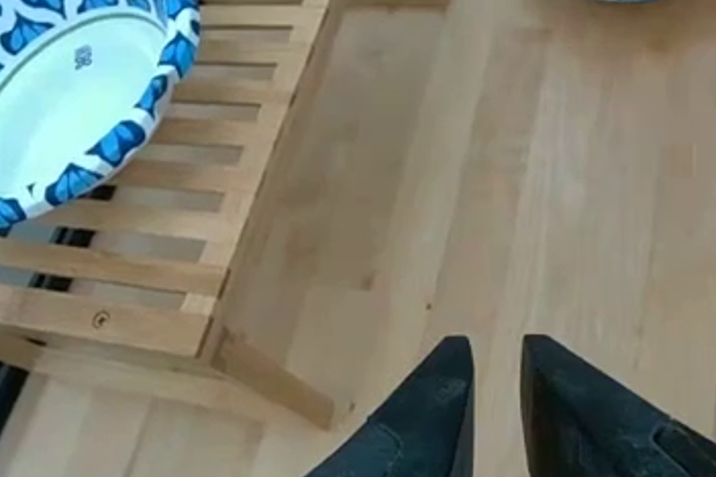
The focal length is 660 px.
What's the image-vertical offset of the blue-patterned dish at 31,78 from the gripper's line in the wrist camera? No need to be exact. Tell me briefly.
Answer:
I'd say 2 centimeters up.
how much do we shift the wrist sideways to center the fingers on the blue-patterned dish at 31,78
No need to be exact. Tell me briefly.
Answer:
Roughly 26 centimeters to the left for the blue-patterned dish at 31,78.
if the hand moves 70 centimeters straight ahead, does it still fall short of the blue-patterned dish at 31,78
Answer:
Nope.
